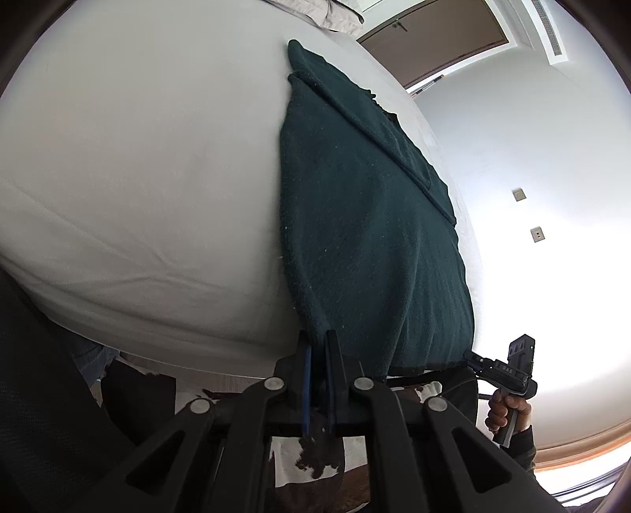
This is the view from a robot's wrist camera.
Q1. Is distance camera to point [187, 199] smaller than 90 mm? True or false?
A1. false

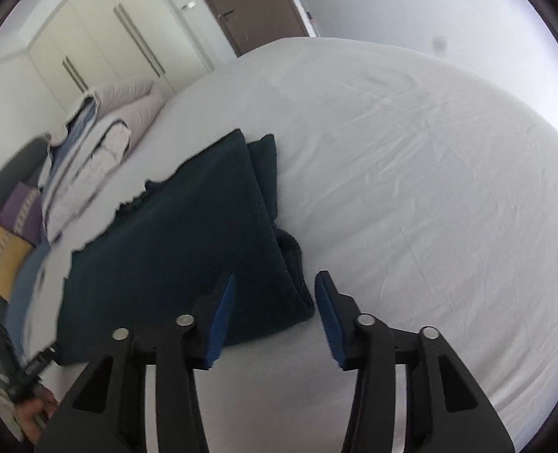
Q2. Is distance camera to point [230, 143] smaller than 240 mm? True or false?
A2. false

